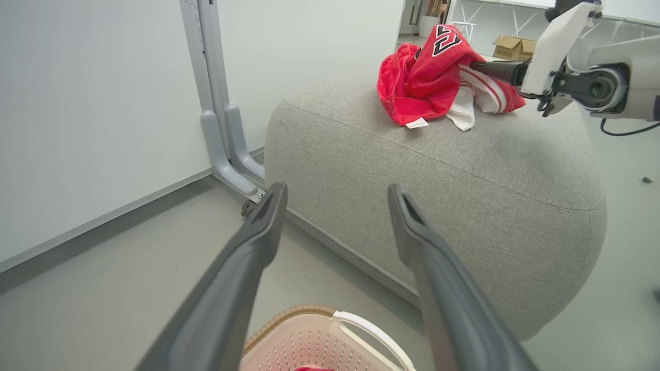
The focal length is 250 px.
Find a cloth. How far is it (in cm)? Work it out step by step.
Position in the image: (431, 88)
Opposite edges: (421, 46), (467, 128)
Span in the image = sqrt((467 - 421)^2 + (128 - 46)^2) = 94 px
Actual span ≈ 13.8 cm
Distance from the camera = focal length * actual span / span in the image = 250 * 13.8 / 94 = 36.7 cm
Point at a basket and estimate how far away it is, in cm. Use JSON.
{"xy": [306, 339], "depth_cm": 34.9}
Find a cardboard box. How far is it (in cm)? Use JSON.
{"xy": [514, 48], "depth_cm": 259.3}
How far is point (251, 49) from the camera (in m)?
0.651
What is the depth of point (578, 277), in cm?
28.5
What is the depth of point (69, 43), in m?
0.380
